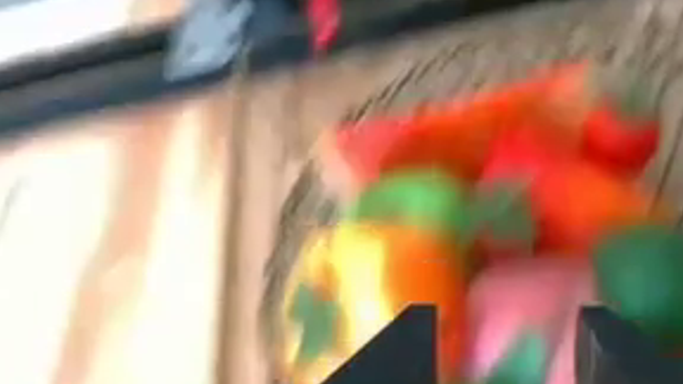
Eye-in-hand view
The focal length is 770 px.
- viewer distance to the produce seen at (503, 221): 34 cm
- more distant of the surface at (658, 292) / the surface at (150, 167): the surface at (150, 167)
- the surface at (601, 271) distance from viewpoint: 31 cm
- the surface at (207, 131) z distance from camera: 57 cm
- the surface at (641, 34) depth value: 50 cm
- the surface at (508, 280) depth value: 32 cm
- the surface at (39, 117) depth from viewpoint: 62 cm
